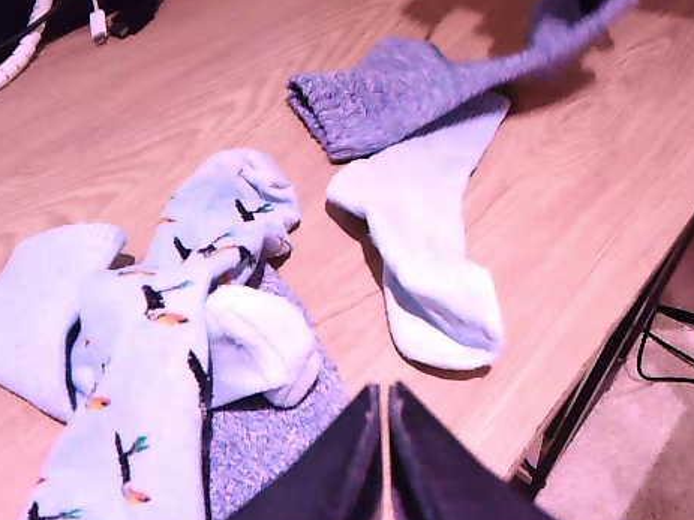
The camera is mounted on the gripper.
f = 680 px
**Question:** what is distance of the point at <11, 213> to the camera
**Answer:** 39.4 centimetres

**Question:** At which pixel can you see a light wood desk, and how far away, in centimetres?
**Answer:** <98, 131>, 44.5 centimetres

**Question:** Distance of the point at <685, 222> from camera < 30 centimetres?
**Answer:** no

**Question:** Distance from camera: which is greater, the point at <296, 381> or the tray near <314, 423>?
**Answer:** not visible

